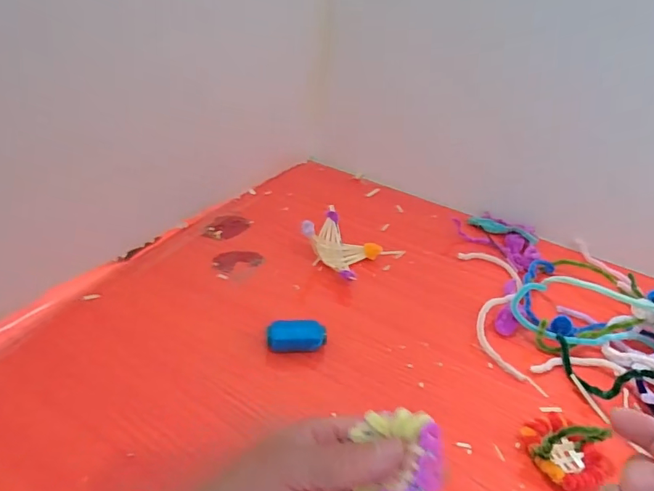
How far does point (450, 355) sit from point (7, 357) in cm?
39.3

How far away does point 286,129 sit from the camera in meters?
0.709

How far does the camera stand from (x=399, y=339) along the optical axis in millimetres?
446

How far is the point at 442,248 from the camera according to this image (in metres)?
0.579

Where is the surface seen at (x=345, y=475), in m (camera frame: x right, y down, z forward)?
(0.009, 0.115, 0.227)

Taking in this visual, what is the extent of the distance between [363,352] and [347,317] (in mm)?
48

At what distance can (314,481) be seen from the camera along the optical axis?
22.4 centimetres

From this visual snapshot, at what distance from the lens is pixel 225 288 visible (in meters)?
0.485

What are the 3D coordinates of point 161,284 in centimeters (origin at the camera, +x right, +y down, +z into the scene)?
(-17.0, 4.1, 47.6)

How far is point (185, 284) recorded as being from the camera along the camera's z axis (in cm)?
48.2

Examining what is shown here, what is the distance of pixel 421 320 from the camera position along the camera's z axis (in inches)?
18.39

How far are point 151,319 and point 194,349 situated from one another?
0.180 ft

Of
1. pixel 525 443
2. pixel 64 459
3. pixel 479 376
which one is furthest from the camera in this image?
pixel 479 376

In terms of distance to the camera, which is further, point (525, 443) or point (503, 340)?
point (503, 340)

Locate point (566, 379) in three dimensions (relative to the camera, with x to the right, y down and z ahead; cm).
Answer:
(22.7, 12.6, 42.0)

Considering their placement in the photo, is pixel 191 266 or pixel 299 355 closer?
pixel 299 355

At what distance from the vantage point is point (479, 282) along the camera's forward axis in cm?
52.3

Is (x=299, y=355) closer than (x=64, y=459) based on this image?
No

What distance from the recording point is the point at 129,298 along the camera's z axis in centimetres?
46.0

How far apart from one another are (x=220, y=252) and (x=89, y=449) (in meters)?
0.244

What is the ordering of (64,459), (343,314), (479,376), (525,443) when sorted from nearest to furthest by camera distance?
1. (64,459)
2. (525,443)
3. (479,376)
4. (343,314)

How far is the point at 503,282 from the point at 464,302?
63 millimetres

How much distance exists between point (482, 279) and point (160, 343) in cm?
35.6
